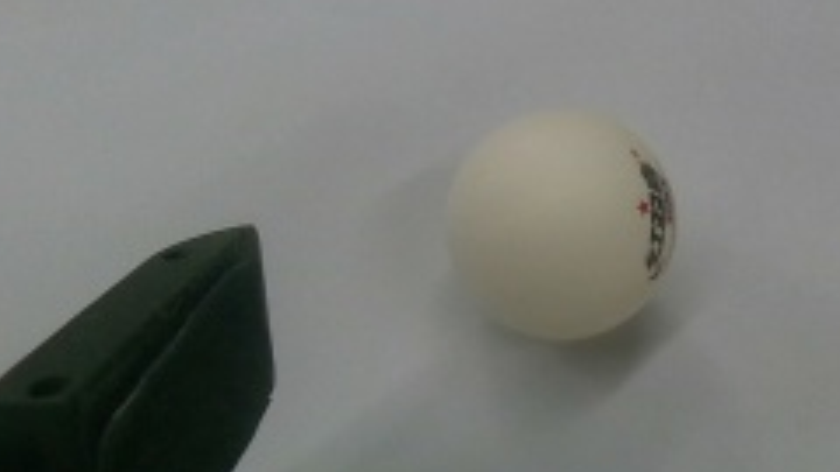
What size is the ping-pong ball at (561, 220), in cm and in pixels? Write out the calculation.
Physical size ≈ 3.8 cm
Edge pixels: (561, 110), (561, 340)
Size in pixels = 340 - 110 = 230 px
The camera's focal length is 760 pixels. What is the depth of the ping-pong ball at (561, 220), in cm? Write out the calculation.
Depth = focal length · physical size / size in pixels = 760 · 3.8 / 230 = 12.6 cm
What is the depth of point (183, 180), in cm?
15.6
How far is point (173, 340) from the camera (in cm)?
6.8
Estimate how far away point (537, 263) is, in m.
0.119
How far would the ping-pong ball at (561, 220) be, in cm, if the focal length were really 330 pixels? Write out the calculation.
Depth = focal length · physical size / size in pixels = 330 · 3.8 / 230 = 5.5 cm
